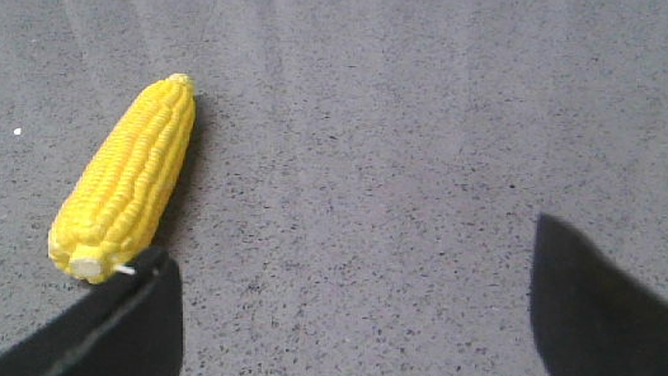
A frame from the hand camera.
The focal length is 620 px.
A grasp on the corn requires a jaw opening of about 4.8 centimetres.
